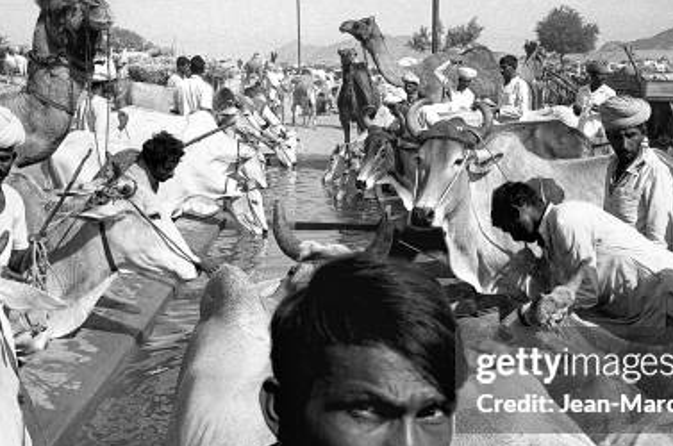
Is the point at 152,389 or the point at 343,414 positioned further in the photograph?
the point at 152,389

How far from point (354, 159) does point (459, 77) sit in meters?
2.16

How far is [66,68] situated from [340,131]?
60.0ft

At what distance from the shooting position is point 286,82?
1338 inches

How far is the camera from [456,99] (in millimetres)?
14200

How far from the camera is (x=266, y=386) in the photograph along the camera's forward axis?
1.65m

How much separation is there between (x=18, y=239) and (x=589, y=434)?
2.99 metres

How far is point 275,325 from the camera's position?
1.61 meters

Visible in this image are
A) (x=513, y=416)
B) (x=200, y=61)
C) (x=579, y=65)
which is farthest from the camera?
(x=579, y=65)

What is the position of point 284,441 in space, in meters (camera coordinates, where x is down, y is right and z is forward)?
(0.32, -0.08, 1.59)

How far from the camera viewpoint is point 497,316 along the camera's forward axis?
184 inches

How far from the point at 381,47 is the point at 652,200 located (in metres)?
12.7

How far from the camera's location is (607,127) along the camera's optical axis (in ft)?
21.1

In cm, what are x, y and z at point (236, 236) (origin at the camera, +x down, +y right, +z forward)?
(15, -113, 1224)

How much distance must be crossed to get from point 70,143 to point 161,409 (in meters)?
4.04

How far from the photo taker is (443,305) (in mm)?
1637

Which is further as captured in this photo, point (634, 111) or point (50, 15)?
point (50, 15)

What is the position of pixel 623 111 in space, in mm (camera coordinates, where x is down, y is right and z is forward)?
(-658, 1696, 6354)

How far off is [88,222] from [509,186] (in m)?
3.06

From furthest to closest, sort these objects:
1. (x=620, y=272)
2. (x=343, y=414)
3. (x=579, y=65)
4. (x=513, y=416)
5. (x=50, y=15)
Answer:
(x=579, y=65), (x=50, y=15), (x=620, y=272), (x=513, y=416), (x=343, y=414)

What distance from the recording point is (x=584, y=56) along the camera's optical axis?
35.7 m

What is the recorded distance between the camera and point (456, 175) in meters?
8.37

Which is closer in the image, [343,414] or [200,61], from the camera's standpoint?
[343,414]
